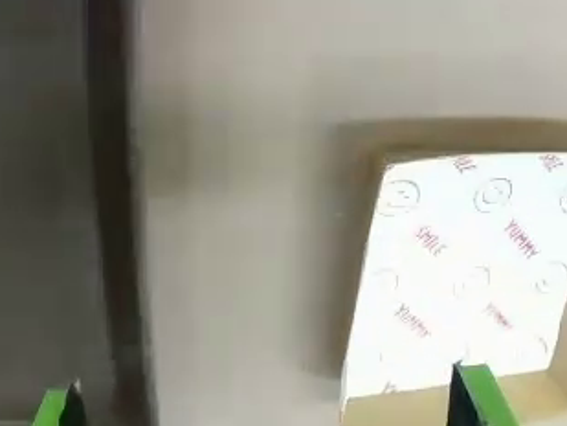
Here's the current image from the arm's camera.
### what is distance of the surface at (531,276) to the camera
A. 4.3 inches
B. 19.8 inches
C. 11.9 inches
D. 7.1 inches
C.

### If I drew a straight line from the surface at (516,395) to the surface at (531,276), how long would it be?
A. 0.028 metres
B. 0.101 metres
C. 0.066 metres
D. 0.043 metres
C.

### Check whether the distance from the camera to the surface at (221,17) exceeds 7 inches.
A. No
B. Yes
B.

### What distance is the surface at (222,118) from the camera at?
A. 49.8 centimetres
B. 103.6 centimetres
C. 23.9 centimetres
C.

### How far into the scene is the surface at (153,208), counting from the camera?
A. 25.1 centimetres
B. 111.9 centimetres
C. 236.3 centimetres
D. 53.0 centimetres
A.

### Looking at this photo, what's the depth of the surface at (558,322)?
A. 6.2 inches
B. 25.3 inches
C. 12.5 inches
C.

